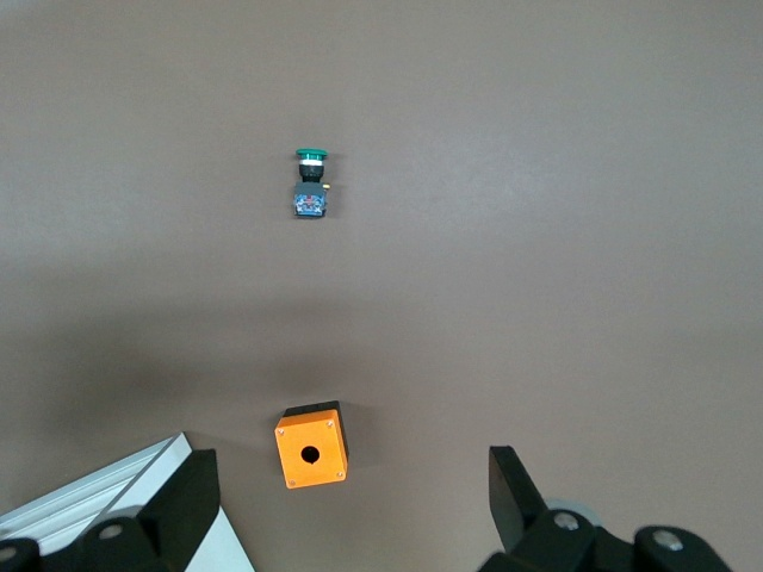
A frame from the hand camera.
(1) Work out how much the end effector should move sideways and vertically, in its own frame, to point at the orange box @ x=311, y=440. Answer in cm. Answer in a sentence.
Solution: The alignment correction needed for the orange box @ x=311, y=440 in the gripper's frame is 7 cm to the left and 17 cm down.
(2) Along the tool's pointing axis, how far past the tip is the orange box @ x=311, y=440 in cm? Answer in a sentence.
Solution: The gripper's remaining advance to be level with the orange box is 37 cm.
